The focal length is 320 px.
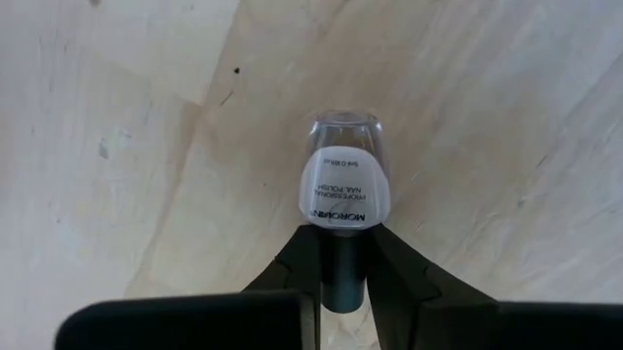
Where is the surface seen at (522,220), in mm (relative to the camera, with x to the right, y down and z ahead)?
(66, 14, 98)

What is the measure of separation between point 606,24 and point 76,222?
0.169 meters

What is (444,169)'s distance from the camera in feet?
0.307

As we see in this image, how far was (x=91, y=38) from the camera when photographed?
8.8cm

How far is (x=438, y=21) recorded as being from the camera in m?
0.078

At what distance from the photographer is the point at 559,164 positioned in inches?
3.52

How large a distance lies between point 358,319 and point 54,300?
0.129 meters

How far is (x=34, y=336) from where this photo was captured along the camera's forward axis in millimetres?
148

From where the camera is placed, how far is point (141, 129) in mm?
98

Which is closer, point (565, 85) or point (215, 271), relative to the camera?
point (565, 85)

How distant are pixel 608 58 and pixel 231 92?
9.7 cm

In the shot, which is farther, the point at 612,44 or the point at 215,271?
the point at 215,271

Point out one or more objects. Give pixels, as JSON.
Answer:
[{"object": "clear nail polish bottle", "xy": [344, 175]}]

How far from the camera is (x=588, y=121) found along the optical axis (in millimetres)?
84

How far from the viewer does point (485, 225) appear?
10.0 centimetres

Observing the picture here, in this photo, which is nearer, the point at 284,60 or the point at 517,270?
the point at 284,60

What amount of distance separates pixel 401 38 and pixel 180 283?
11.5 centimetres

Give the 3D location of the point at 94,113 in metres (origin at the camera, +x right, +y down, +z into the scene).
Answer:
(-0.066, -0.019, 0.097)
